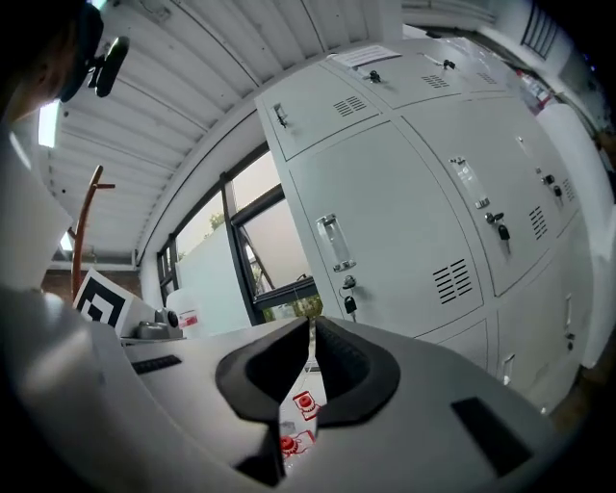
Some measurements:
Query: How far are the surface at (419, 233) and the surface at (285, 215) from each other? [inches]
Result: Close to 45.7 in.
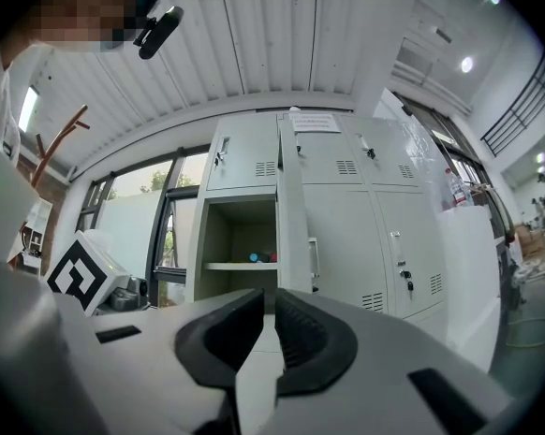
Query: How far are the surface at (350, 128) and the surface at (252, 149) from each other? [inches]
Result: Close to 18.0 in.
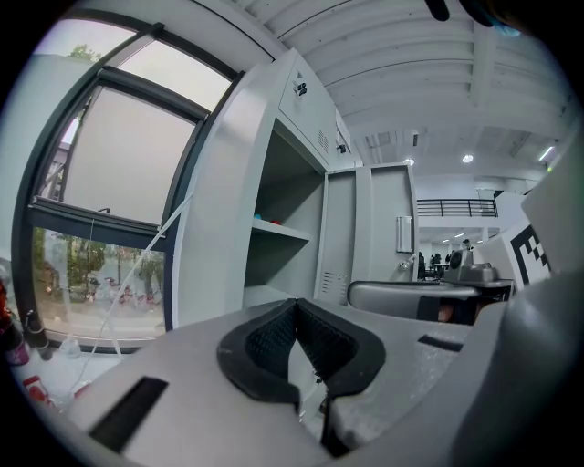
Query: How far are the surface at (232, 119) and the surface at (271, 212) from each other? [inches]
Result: Close to 15.0 in.
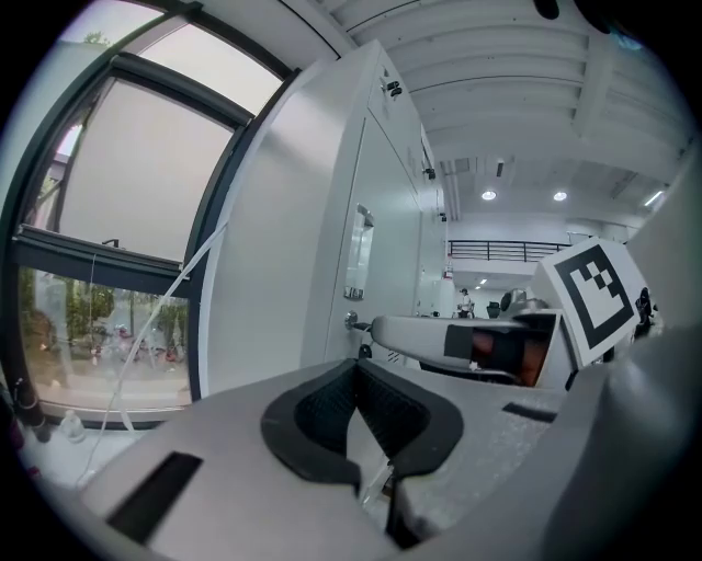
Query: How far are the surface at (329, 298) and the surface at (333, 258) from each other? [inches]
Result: Close to 1.5 in.
